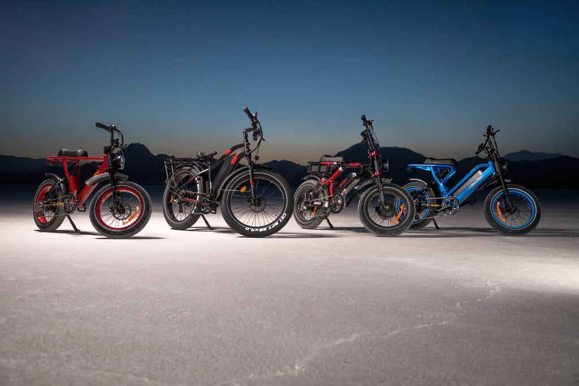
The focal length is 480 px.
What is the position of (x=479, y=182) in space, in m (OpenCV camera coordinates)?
(3.07, -0.16, 7.77)

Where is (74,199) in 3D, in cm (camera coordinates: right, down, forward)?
(-321, 9, 720)

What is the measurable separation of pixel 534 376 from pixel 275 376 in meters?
1.10

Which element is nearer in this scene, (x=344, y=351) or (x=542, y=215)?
(x=344, y=351)

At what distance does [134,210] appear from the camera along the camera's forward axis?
22.1ft

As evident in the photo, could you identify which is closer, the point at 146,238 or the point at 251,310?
the point at 251,310

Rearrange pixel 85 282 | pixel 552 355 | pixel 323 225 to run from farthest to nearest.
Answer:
pixel 323 225 > pixel 85 282 > pixel 552 355

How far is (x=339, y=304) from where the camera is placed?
3.20 metres

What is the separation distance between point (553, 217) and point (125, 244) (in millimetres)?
8627

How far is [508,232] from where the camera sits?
716 cm

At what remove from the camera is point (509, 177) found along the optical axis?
7.58m

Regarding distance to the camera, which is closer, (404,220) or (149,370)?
(149,370)

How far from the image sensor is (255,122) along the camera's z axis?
7156 mm

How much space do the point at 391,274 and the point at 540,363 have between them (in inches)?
81.3

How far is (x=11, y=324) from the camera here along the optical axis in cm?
270

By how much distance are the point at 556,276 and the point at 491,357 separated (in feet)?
7.72

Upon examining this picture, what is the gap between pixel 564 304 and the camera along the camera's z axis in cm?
322

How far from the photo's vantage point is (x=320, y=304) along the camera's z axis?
3.19 meters

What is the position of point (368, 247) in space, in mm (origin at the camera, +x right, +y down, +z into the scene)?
(970, 675, 5926)

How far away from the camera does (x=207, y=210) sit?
24.4 ft

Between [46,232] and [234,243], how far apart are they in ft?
10.2

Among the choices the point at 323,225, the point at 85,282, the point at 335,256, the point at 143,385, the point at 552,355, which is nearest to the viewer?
the point at 143,385

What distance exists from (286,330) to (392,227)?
186 inches
